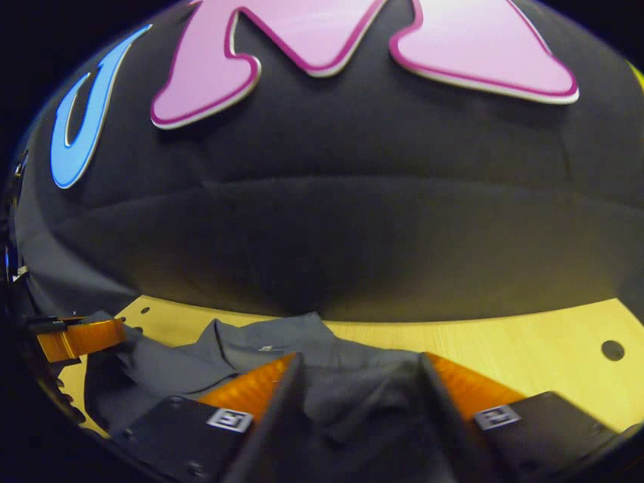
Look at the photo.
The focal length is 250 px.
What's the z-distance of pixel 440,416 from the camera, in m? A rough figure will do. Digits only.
0.07
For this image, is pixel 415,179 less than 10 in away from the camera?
yep
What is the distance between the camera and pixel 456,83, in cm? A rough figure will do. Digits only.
11
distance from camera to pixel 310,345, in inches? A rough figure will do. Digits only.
12
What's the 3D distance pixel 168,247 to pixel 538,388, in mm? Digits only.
520
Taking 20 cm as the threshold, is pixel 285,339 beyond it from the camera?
yep
